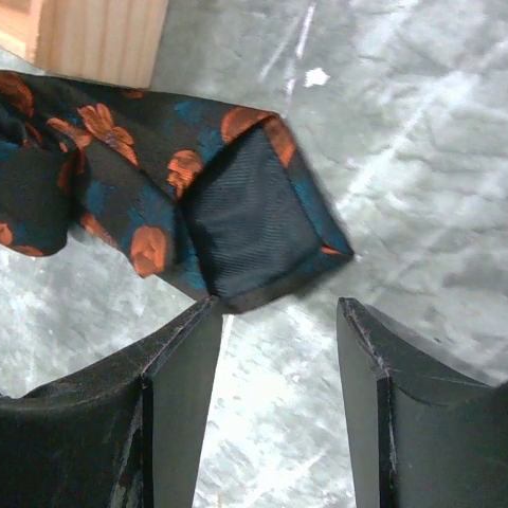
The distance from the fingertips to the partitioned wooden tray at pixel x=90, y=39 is 115 mm.
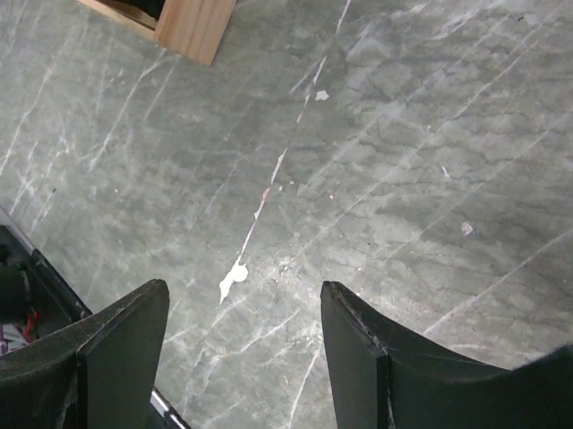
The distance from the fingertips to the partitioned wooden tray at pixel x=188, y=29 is 206 mm.
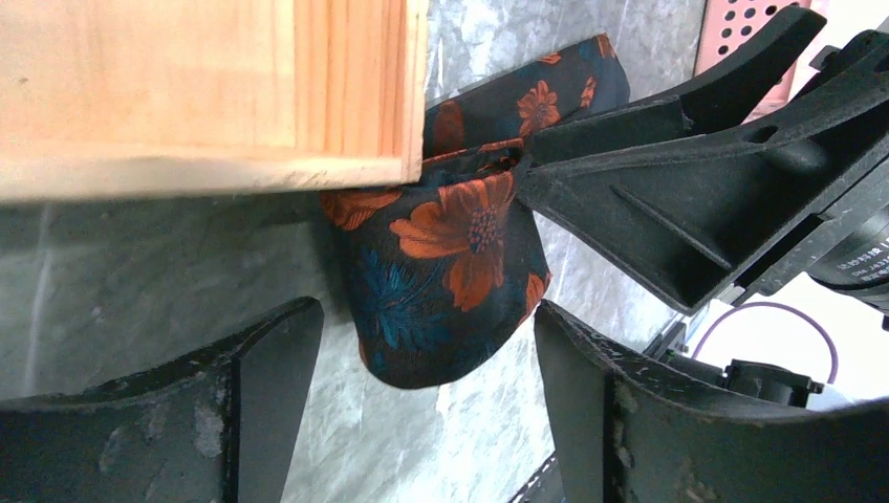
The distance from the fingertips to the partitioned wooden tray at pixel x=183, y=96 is 89 mm.
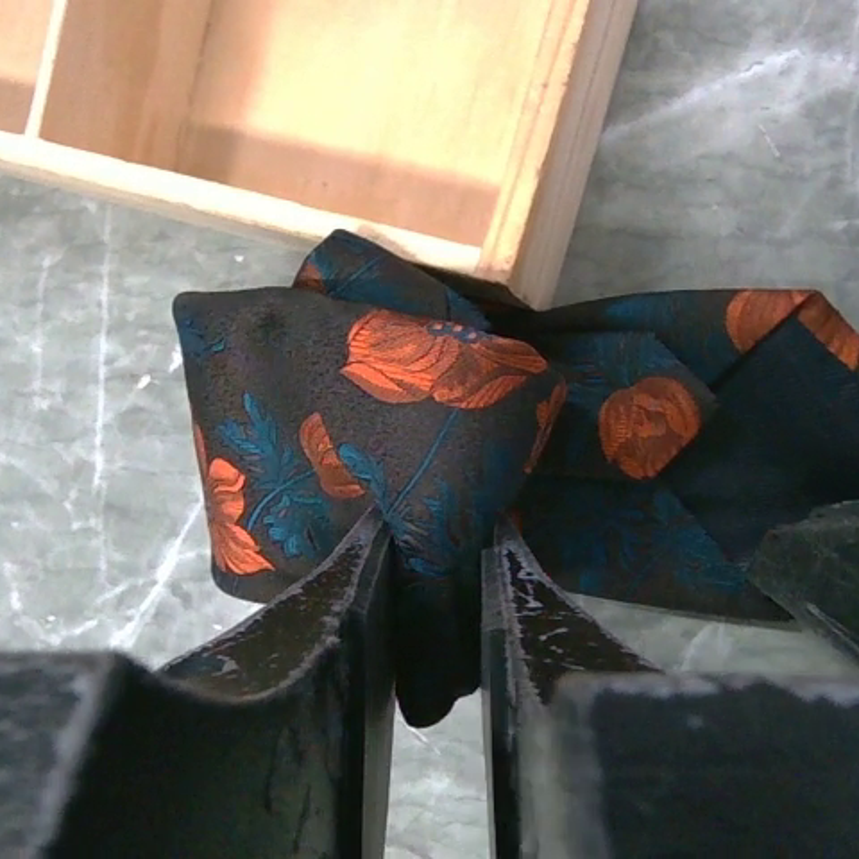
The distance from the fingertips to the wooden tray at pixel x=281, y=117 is 124 mm.
